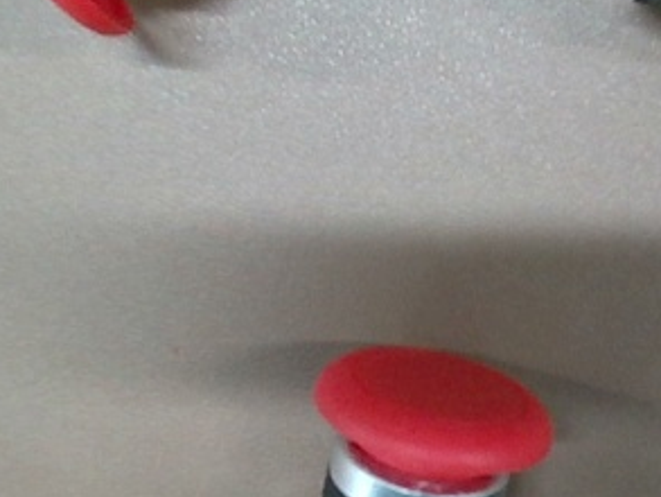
The overall length of the red-capped button near (436,416) works out to three centimetres.
